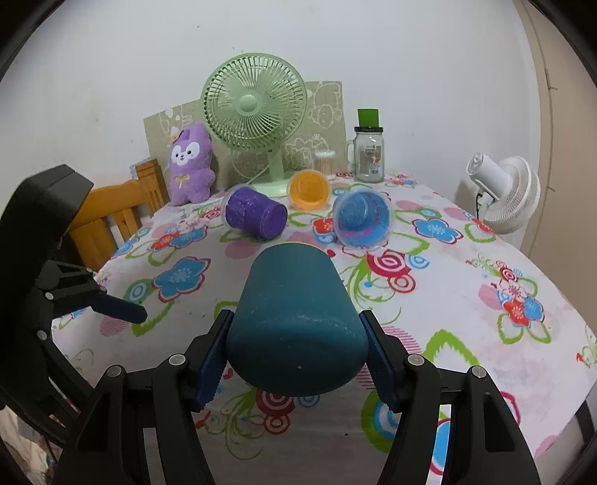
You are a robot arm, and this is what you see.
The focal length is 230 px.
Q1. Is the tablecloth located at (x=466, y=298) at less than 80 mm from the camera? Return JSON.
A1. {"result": false}

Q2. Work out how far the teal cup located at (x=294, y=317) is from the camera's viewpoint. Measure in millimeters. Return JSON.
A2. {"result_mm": 82}

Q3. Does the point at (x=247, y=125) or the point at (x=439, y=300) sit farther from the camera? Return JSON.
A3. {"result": "point at (x=247, y=125)"}

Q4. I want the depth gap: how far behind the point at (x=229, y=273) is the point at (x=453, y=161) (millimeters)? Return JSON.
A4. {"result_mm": 367}

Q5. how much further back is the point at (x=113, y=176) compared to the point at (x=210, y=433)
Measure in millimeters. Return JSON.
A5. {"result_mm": 466}

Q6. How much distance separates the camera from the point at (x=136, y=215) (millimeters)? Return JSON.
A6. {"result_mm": 639}

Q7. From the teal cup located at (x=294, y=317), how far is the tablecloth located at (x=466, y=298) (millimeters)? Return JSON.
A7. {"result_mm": 201}

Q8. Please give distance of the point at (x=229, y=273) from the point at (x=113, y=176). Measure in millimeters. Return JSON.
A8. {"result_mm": 701}

